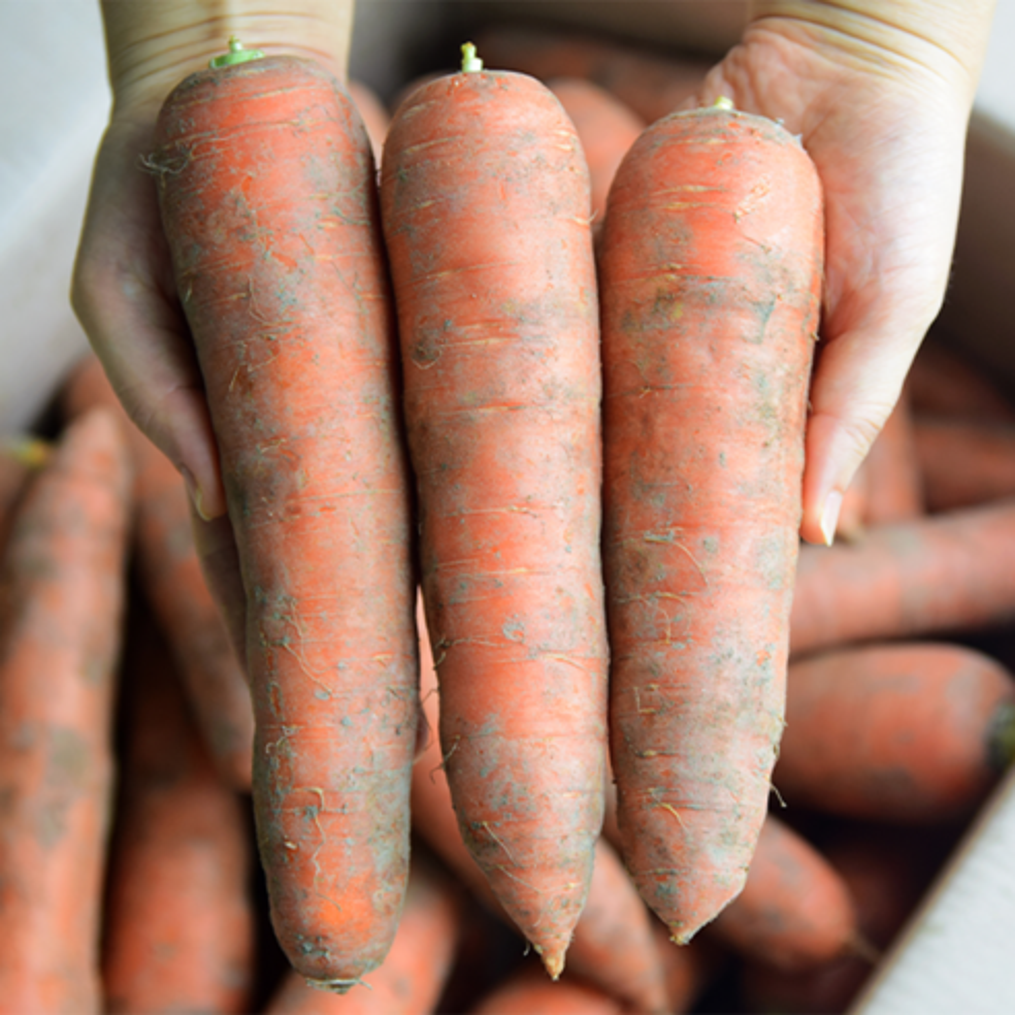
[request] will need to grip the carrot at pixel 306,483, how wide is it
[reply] About 4.3 cm.
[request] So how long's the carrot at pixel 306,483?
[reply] About 22.5 cm.
